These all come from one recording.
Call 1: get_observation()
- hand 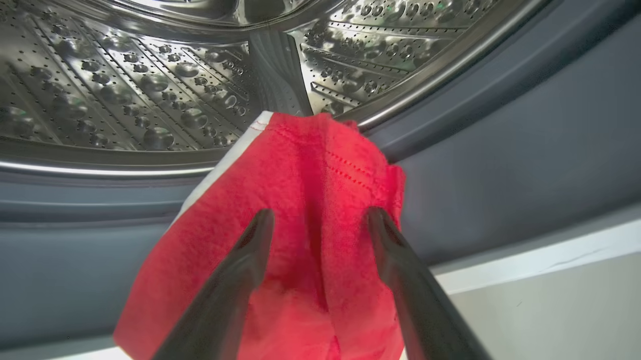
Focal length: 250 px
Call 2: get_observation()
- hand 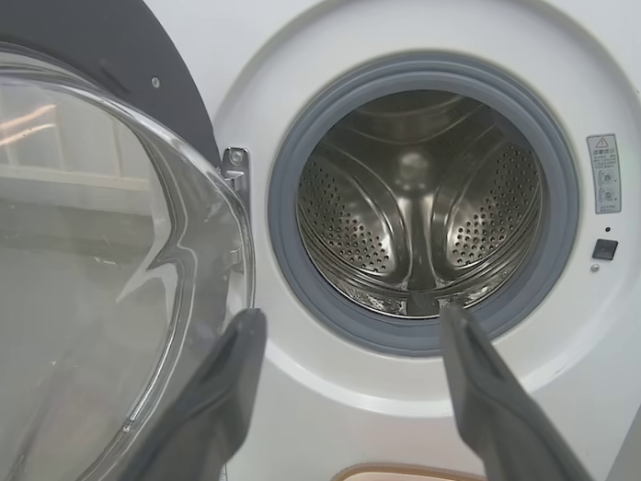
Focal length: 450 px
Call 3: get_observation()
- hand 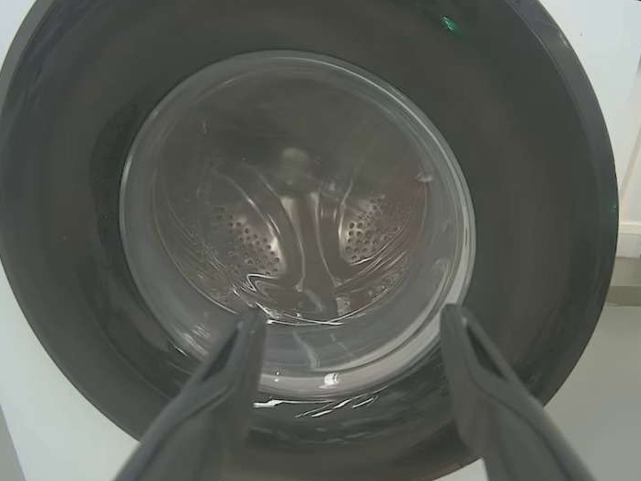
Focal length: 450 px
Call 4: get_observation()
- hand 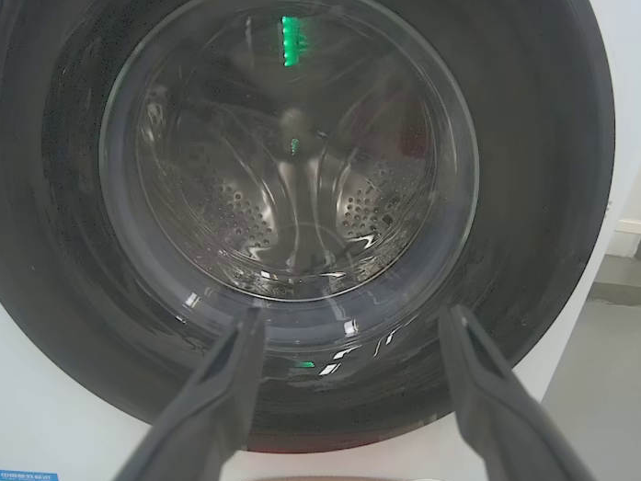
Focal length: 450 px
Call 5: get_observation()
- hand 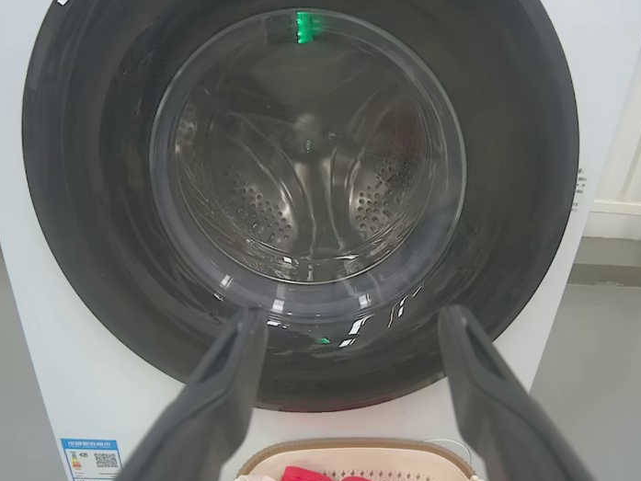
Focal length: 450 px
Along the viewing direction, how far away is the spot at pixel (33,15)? Approximately 384 mm.
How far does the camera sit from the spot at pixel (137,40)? Depth: 374 mm.
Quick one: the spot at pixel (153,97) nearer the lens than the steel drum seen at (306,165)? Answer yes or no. Yes
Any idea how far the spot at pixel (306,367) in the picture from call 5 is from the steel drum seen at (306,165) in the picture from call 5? 221 mm
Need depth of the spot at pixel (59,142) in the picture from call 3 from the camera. Close to 367 mm.
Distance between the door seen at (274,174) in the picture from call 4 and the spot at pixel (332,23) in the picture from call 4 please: The distance is about 142 mm.
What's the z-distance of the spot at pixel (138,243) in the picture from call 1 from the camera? I'd estimate 145 mm.
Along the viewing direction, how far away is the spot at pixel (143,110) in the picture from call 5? Roughly 417 mm.
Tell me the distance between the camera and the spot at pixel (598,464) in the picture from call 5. Maybe 702 mm.
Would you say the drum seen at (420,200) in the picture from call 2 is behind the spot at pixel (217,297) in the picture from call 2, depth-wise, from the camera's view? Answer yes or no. Yes
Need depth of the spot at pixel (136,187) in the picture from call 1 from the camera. Roughly 160 mm from the viewpoint.
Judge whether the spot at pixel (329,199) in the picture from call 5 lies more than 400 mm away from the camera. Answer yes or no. Yes
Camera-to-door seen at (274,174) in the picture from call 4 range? 425 mm, roughly.
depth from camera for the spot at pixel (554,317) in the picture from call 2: 513 mm from the camera.
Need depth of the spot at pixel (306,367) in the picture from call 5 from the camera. 492 mm or so.
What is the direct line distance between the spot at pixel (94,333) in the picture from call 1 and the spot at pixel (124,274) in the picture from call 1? Best guess: 30 mm.
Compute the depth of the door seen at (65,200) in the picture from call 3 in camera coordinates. 392 mm.
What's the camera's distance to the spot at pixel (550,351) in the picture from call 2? Depth: 526 mm.
